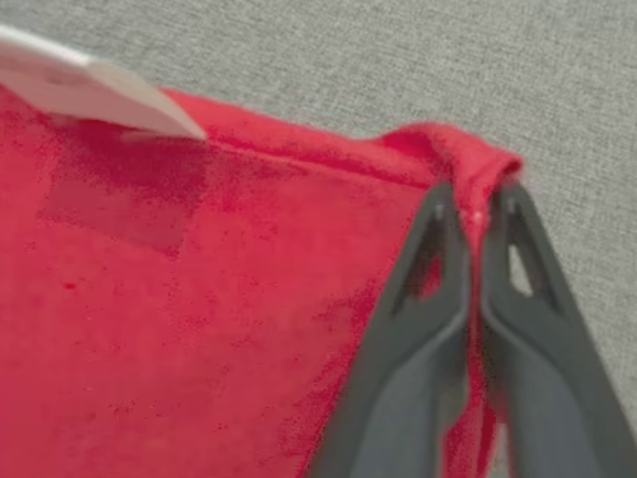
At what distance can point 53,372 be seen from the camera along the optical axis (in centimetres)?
13.9

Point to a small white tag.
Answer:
(47, 73)

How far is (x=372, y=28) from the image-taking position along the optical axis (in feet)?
0.649

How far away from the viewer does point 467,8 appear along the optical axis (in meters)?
0.204

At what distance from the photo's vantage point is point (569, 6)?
0.208 metres

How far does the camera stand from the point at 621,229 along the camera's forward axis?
0.549 feet

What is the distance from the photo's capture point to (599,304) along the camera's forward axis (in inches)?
6.22

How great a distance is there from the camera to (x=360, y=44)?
19.4cm
